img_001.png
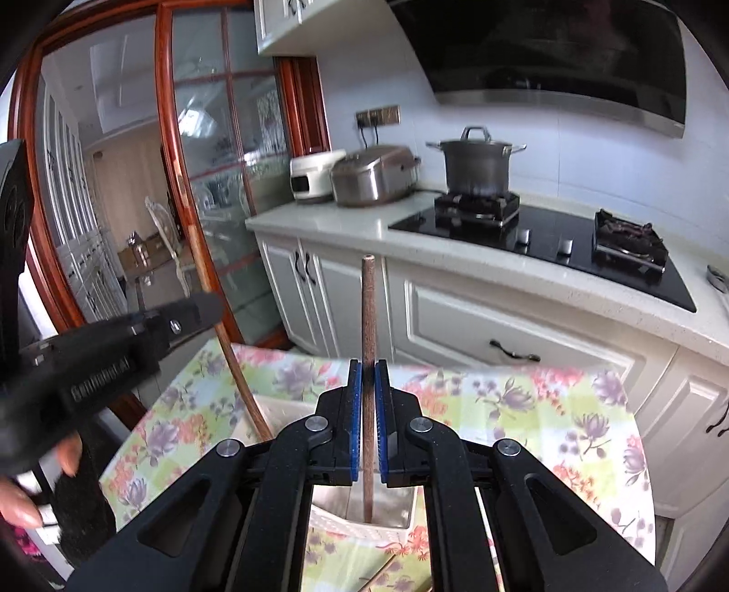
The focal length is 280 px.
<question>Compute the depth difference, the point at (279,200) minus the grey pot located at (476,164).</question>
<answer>~0.831m</answer>
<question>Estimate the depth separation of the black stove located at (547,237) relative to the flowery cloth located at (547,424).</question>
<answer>~0.275m</answer>
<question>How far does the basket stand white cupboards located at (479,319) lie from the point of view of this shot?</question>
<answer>~0.611m</answer>
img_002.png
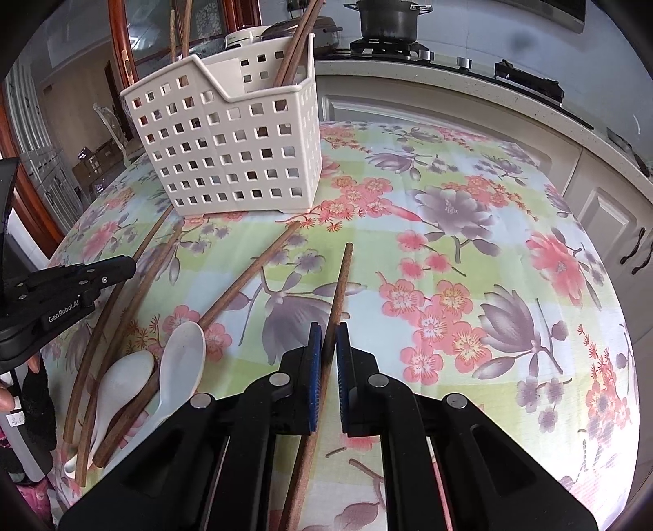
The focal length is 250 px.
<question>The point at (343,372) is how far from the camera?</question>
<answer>~0.086m</answer>
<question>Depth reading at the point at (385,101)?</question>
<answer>~0.514m</answer>
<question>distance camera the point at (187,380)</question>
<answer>~0.110m</answer>
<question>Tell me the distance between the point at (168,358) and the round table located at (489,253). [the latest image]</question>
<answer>~0.235m</answer>
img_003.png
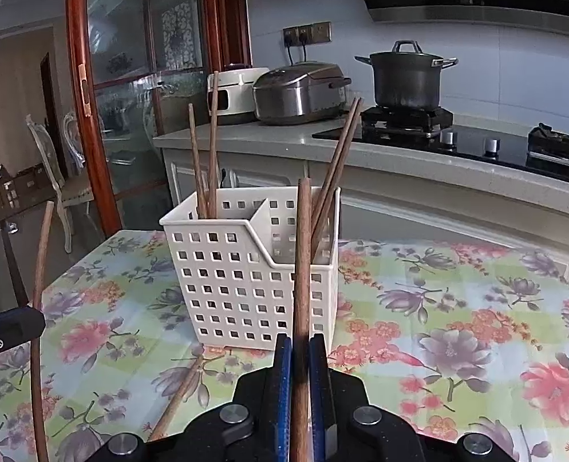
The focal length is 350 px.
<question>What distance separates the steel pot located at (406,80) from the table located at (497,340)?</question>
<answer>~0.735m</answer>
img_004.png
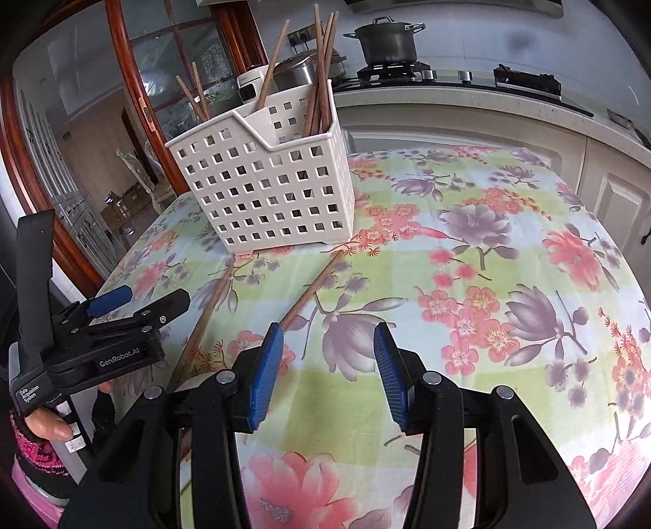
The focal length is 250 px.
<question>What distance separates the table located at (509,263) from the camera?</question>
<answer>~0.175m</answer>
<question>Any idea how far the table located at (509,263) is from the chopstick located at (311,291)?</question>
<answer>~0.173m</answer>
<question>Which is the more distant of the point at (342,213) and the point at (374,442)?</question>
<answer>the point at (342,213)</answer>
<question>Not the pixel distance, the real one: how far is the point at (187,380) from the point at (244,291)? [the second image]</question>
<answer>~0.074m</answer>
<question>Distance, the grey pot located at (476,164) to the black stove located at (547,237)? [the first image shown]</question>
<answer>~0.261m</answer>
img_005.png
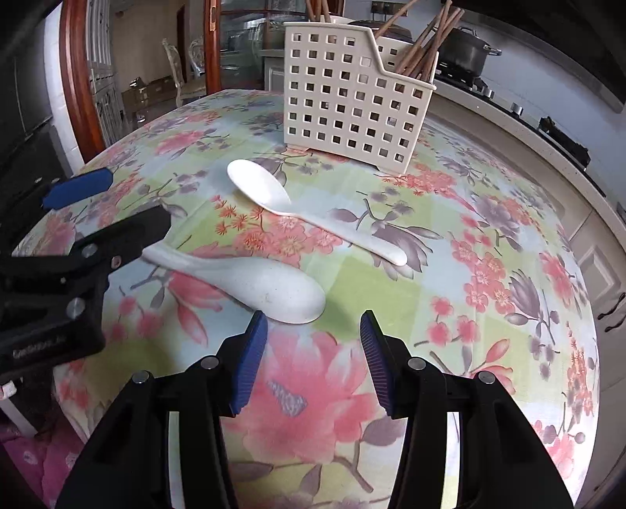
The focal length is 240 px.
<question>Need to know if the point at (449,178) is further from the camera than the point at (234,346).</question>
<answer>yep</answer>
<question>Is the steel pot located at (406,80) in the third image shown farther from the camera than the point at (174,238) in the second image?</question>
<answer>yep</answer>
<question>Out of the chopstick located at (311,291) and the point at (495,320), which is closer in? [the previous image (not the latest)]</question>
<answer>the point at (495,320)</answer>
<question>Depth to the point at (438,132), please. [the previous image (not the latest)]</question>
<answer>~0.513m</answer>
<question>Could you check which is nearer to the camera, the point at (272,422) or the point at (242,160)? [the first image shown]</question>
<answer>the point at (272,422)</answer>
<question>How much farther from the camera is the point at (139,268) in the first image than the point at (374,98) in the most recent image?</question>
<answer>3.525m</answer>
